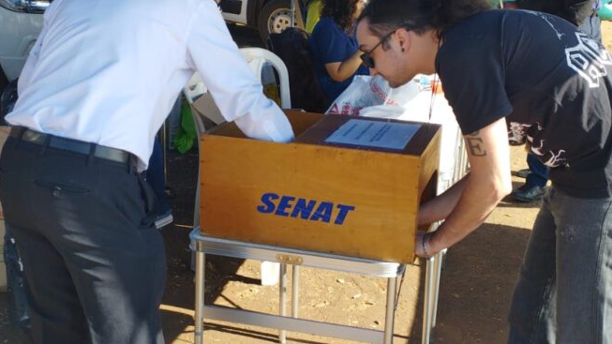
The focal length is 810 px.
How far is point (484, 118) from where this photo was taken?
1.89m

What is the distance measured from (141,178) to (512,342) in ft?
4.12

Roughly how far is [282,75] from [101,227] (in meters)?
2.14

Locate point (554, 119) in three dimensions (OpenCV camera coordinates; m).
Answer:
(0.62, -0.13, 1.99)

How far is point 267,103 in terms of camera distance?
226 cm

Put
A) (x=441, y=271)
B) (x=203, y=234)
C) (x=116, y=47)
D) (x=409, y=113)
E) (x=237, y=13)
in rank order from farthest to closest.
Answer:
(x=237, y=13)
(x=441, y=271)
(x=409, y=113)
(x=203, y=234)
(x=116, y=47)

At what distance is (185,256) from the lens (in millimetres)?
4325

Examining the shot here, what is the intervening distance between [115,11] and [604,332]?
1535mm

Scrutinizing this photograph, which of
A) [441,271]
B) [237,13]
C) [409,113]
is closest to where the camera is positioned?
[409,113]

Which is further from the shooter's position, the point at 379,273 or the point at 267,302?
the point at 267,302

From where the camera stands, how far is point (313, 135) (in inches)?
95.8

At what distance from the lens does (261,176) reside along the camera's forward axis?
7.45 feet

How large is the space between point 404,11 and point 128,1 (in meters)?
0.71

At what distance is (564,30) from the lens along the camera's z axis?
6.75 feet

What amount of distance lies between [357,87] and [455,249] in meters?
1.36

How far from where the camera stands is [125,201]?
205cm

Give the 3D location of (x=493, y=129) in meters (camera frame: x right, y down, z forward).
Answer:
(0.45, -0.10, 1.91)

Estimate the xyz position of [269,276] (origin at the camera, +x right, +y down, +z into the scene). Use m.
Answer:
(-0.18, 0.51, 4.04)

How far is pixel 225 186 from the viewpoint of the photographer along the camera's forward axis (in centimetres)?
232

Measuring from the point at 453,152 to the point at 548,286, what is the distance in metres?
1.51

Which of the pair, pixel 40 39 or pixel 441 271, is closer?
pixel 40 39

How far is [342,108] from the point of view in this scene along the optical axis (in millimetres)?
3565

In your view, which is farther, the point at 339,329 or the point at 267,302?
the point at 267,302
